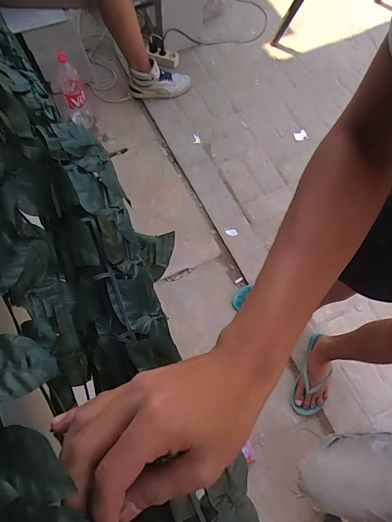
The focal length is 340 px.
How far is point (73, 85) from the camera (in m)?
1.297
